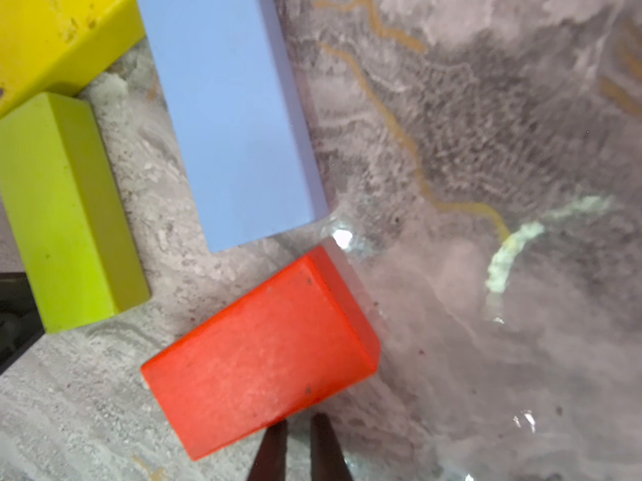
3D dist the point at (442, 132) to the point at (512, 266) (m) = 0.032
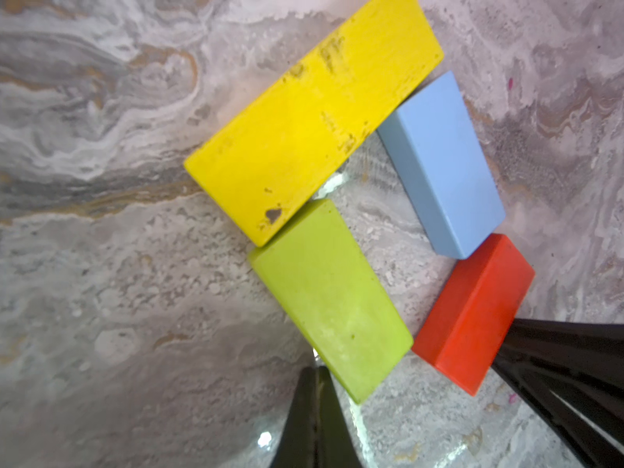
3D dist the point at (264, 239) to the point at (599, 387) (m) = 0.127
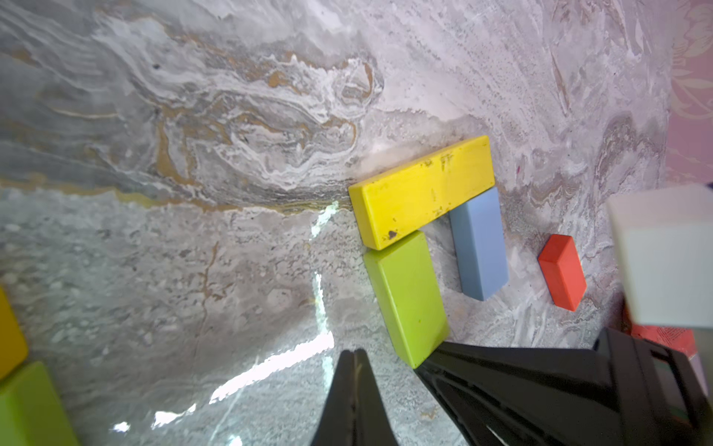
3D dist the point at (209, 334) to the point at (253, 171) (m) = 0.061
